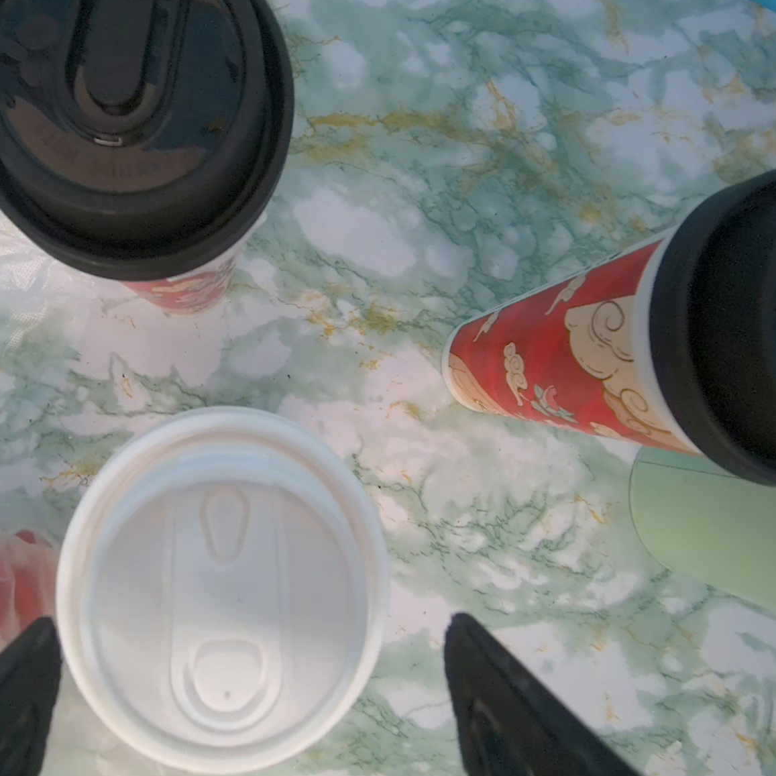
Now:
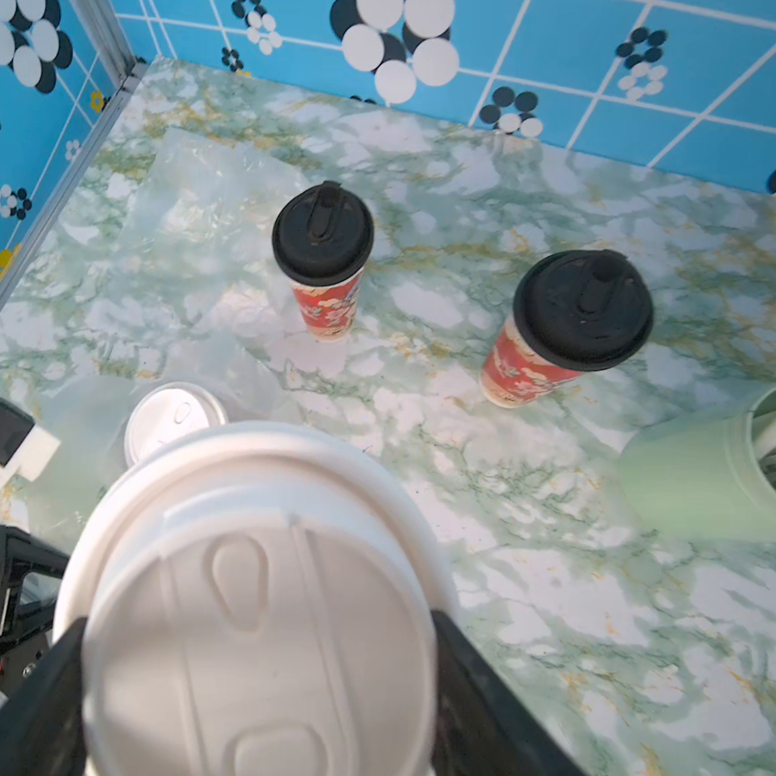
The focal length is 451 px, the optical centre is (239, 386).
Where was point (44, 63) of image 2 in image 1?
out of view
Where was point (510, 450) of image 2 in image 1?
[489, 480]
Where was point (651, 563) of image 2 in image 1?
[660, 615]
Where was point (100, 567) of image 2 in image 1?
moved
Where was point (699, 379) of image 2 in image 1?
hidden
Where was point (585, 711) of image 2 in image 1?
out of view
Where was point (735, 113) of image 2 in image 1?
out of view
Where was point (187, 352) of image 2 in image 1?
out of view
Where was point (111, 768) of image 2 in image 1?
out of view
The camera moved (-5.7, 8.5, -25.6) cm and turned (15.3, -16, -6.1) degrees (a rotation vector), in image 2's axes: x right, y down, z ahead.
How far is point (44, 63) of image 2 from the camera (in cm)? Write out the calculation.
Match in image 1: out of view, so can't triangulate
Depth ~ 64.7 cm
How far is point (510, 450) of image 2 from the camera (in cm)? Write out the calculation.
Match in image 1: (489, 480)
Lens distortion: small
Without the rotation = (489, 480) rotated by (-15.3, 16, 6.1) degrees = (716, 708)
Parallax in y = 708 - 450 = 258 px
Pixels from centre = 708 - 386 = 322 px
Depth = (focal length * move down - pixels from centre * move ahead) / parallax = (451 * 8.5 - 322 * (-25.6)) / 258 = (3833.5 - (-8243.2)) / 258 = 12076.7 / 258 = 46.8 cm
